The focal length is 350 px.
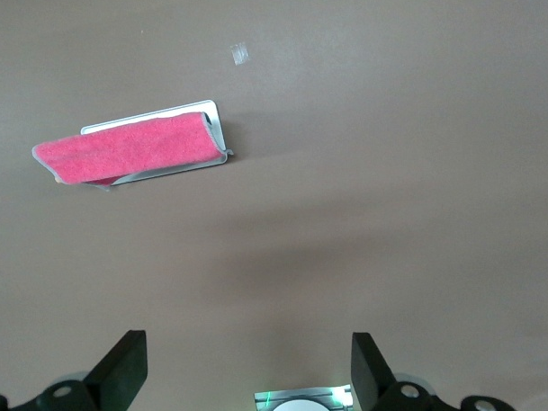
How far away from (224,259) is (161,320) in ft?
0.60

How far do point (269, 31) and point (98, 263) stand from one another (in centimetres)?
51.3

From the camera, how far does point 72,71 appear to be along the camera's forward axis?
0.58 metres

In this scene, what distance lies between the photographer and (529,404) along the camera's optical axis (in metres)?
0.66

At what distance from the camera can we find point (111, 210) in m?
0.63

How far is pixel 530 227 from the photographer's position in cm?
58.9

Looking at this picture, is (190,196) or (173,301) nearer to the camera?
(190,196)

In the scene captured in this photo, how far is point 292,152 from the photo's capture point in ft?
1.92

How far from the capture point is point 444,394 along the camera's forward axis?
2.194 feet

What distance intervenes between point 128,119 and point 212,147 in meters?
0.21

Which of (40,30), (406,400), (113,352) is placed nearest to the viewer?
(406,400)

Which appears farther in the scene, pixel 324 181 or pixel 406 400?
pixel 324 181

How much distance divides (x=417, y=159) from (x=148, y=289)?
0.54 m

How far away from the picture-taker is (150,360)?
0.69 meters

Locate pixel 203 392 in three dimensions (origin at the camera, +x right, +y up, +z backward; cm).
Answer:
(-14.3, -38.1, -70.2)

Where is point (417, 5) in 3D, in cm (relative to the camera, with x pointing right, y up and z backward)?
(21.6, 30.2, -52.5)

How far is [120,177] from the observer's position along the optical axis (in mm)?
600

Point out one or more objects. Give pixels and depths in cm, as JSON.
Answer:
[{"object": "cloth", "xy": [125, 148], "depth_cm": 47.1}]
